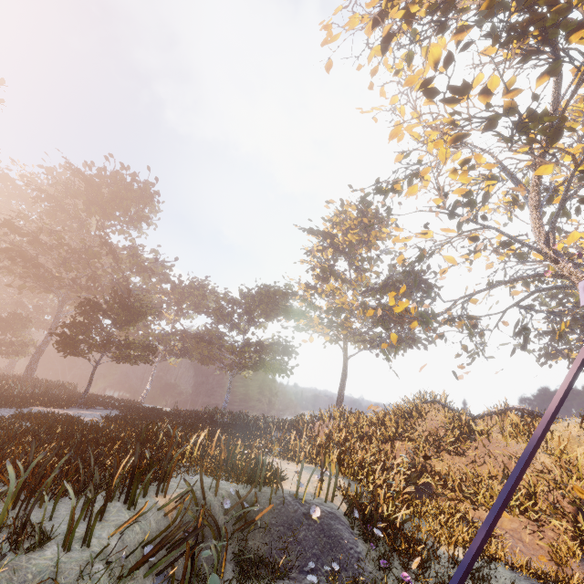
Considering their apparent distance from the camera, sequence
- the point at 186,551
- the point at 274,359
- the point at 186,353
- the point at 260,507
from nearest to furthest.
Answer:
the point at 186,551, the point at 260,507, the point at 274,359, the point at 186,353

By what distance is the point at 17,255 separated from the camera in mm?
26016

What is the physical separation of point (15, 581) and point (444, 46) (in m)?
23.4

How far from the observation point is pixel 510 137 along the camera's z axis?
14.3 meters

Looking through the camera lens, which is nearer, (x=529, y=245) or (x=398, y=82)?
(x=529, y=245)

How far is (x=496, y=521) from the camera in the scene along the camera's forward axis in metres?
4.01

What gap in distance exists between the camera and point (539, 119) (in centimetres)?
1440

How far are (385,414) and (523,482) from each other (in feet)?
32.4

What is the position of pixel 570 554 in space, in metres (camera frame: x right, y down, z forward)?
(8.89, 8.37, 9.31)

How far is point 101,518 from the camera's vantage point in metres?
5.28

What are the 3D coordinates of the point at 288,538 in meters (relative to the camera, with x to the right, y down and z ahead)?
(-0.08, 6.13, 7.25)

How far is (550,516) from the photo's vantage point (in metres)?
10.4

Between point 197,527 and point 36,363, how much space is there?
120 ft

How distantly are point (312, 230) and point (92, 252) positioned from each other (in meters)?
27.1

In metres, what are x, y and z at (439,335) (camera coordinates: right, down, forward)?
(3.83, 1.13, 7.58)

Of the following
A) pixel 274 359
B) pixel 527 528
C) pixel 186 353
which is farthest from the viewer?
pixel 186 353

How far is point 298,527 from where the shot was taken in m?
7.41

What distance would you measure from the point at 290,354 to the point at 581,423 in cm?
3049

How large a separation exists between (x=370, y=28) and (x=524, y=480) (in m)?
21.8

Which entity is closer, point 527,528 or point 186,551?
point 186,551

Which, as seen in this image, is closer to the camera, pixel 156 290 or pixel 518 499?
pixel 518 499

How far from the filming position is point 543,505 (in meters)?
11.2

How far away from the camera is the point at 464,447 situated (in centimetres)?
1584
